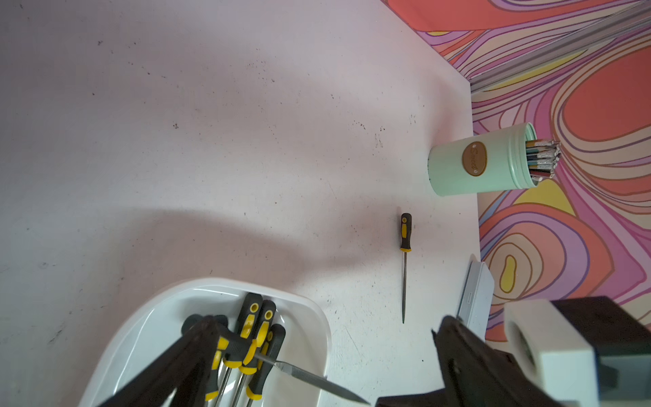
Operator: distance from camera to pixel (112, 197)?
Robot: 17.4 cm
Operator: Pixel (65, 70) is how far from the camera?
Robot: 16.4 cm
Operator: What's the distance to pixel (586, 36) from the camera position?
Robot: 51.2 cm
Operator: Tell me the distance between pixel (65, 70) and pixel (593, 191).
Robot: 85.1 cm
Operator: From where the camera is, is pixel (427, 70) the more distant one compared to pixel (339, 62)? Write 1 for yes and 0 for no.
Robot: 1
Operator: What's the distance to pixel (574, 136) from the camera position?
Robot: 53.0 cm
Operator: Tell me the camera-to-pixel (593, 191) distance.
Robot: 50.0 cm
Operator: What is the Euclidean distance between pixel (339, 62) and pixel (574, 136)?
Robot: 59.5 cm
